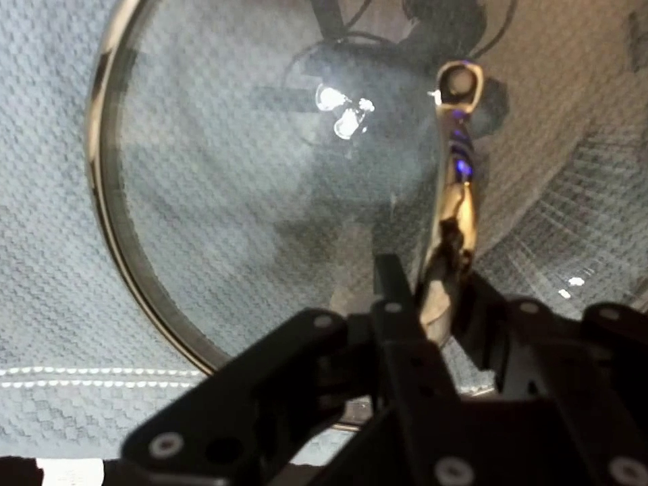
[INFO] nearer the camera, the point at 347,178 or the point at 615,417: The point at 615,417
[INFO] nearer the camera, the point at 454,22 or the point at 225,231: The point at 454,22
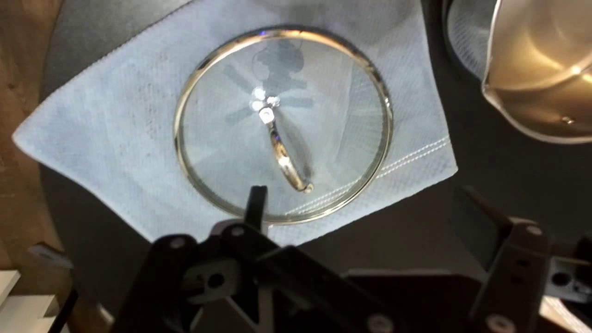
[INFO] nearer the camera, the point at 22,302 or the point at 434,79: The point at 434,79
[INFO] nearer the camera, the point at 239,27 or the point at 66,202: The point at 239,27
